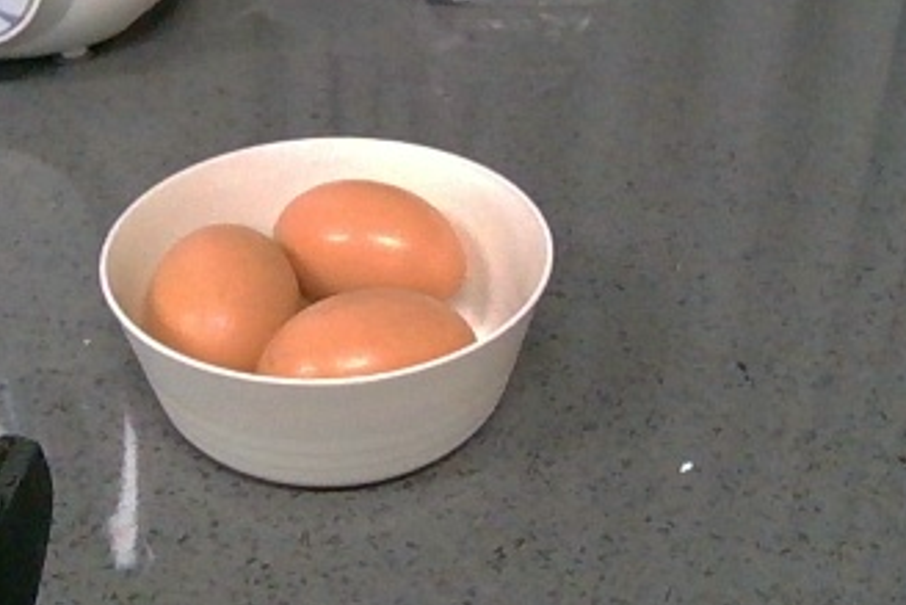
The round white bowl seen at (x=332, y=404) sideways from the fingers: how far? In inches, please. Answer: Roughly 0.8 inches left.
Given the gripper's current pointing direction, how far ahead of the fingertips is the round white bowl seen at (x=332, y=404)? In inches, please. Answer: About 4.7 inches, forward only.
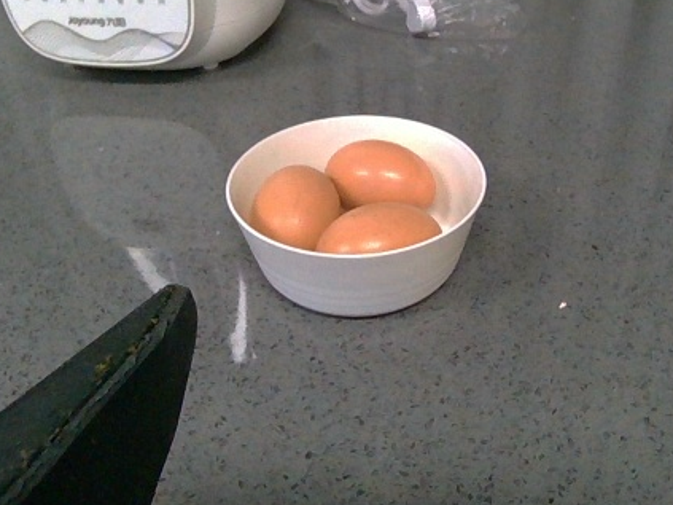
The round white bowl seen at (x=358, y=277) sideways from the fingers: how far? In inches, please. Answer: Roughly 0.8 inches left.
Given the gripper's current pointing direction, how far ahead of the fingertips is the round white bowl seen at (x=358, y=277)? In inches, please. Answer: About 4.8 inches, forward only.
